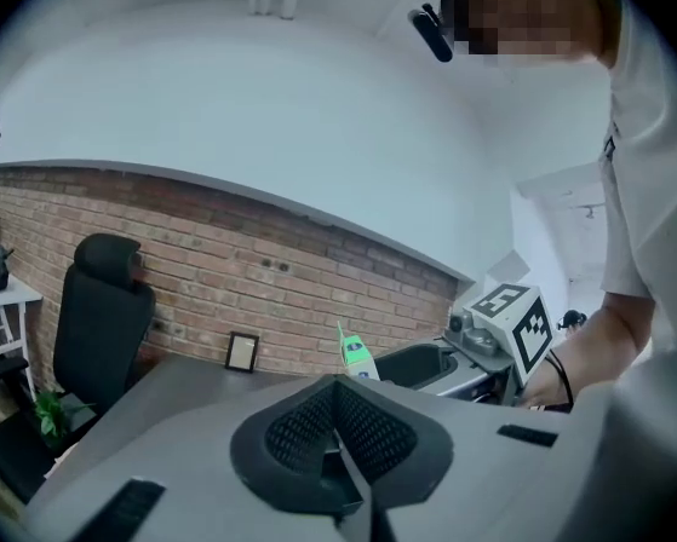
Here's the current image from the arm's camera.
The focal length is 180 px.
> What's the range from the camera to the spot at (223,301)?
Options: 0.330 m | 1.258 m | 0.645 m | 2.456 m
0.645 m
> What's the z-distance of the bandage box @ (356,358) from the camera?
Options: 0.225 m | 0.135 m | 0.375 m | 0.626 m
0.135 m
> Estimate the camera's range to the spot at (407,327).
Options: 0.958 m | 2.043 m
0.958 m
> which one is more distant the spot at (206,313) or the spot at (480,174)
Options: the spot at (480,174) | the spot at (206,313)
the spot at (480,174)
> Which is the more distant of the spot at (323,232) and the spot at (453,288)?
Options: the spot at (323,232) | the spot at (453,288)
the spot at (453,288)
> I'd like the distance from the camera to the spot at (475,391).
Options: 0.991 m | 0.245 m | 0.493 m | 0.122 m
0.122 m
